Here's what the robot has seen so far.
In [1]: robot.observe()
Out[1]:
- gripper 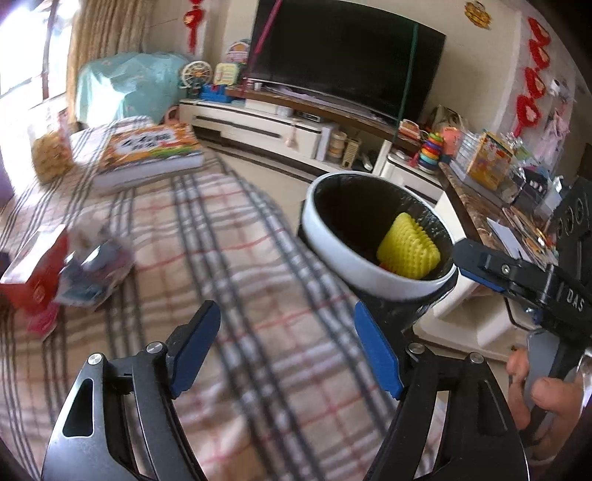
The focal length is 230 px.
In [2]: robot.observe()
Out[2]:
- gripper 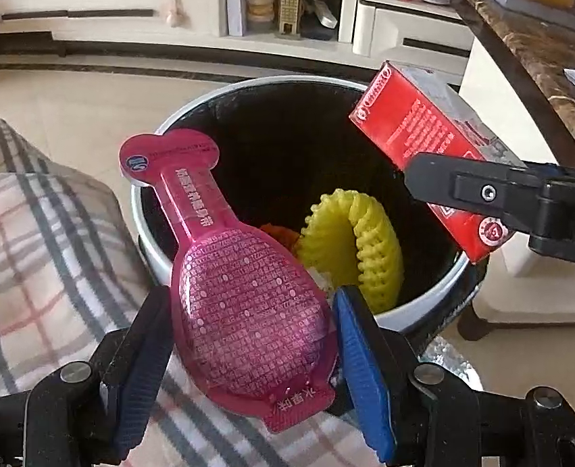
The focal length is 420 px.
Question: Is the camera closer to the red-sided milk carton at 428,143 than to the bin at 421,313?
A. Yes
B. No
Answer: A

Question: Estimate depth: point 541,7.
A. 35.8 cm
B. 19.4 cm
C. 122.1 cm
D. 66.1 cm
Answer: D

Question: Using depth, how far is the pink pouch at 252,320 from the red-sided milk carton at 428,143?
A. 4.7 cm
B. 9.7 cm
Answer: B

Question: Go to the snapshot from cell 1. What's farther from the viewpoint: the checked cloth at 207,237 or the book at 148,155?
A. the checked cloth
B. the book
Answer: B

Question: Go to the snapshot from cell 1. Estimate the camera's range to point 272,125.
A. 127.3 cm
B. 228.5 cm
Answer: A

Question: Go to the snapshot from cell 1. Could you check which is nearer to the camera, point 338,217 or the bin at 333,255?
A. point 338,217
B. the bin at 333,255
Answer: B

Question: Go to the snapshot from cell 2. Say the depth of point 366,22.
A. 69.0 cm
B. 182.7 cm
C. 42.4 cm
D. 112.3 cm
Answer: D

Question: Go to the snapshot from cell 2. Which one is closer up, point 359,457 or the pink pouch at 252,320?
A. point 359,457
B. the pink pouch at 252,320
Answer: B

